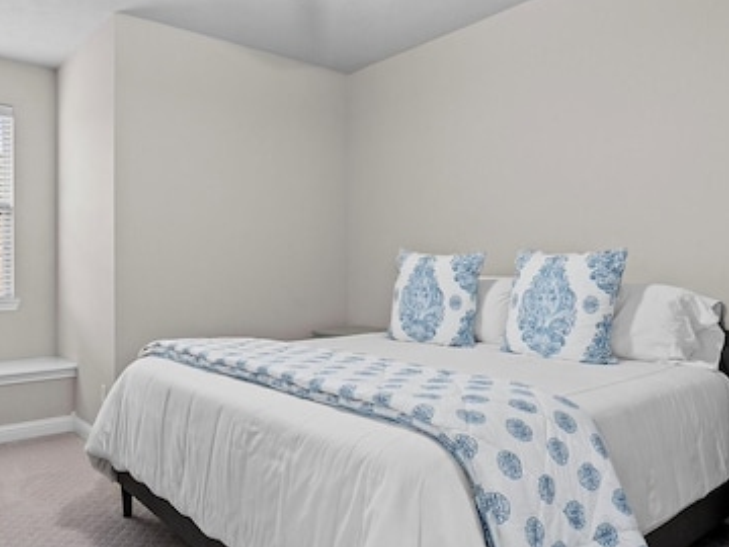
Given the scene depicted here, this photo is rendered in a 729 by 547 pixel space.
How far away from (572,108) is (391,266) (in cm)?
161

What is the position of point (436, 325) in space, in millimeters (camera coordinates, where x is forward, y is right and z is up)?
(3143, 357, -264)

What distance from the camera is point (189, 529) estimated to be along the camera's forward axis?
6.93 feet

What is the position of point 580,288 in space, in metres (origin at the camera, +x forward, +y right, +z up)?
(2.67, 0.91, -0.07)

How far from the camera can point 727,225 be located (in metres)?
2.81

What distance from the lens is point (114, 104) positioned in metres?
3.59

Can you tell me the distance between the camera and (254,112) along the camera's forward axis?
13.9 ft

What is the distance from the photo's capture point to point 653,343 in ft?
8.56

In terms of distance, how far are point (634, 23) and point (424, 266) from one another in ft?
5.06

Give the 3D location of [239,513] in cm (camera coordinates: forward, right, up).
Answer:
(178, -37, -71)

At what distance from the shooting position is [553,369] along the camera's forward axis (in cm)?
241

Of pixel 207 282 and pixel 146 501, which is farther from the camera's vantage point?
pixel 207 282

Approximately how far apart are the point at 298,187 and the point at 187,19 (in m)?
1.31

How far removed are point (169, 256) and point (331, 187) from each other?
142 centimetres

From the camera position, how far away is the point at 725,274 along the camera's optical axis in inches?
111

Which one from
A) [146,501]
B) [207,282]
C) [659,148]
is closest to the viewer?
[146,501]

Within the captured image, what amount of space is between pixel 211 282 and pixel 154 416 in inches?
70.0

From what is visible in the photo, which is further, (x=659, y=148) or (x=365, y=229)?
(x=365, y=229)

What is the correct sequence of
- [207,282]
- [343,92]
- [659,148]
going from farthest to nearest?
[343,92], [207,282], [659,148]

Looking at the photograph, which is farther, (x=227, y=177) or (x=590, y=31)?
(x=227, y=177)

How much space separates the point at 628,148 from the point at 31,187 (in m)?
3.89

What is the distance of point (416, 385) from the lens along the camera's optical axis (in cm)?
182

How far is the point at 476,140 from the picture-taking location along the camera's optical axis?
3856 millimetres
